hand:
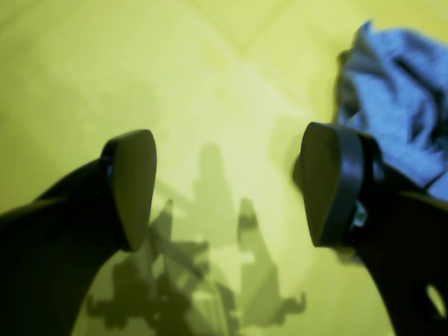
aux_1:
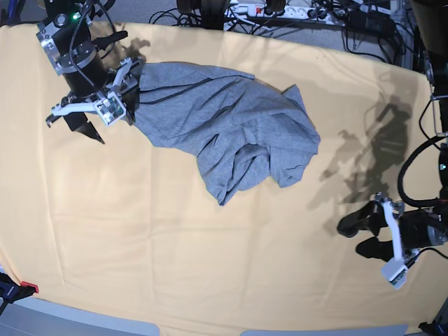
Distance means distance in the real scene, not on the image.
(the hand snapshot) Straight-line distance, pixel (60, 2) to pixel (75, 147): 6.5 in.
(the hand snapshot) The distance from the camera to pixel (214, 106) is 11.6 in.
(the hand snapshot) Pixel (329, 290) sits 10.6 in from the camera.
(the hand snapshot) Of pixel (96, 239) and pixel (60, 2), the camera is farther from pixel (60, 2).
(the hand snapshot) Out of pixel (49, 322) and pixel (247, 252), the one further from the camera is pixel (247, 252).
